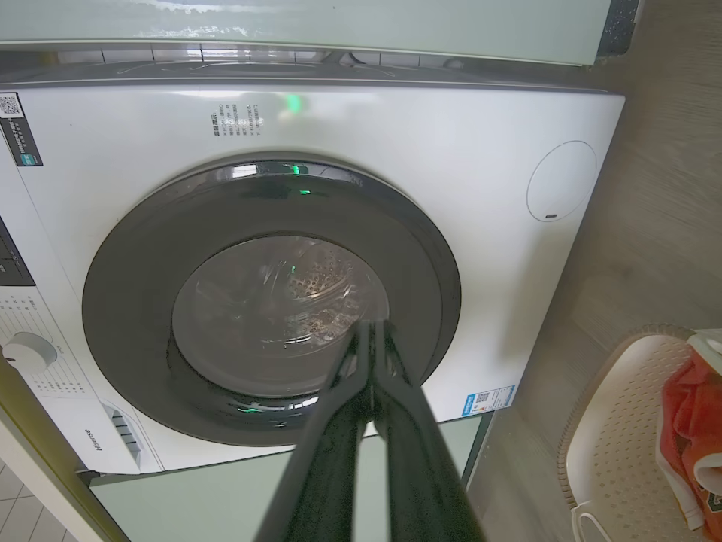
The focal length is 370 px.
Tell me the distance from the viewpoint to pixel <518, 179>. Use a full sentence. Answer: The range from the camera to pixel <518, 179> is 459 millimetres.
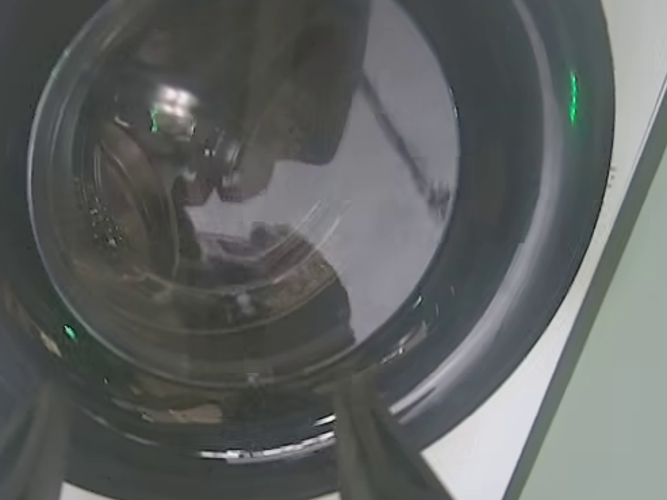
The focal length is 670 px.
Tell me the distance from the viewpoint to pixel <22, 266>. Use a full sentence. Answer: The range from the camera to pixel <22, 266> is 408 millimetres.
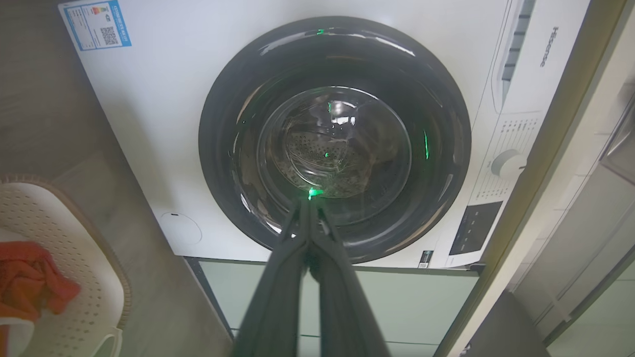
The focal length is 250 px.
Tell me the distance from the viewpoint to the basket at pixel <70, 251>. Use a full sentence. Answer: The range from the camera to the basket at pixel <70, 251> is 355 millimetres.
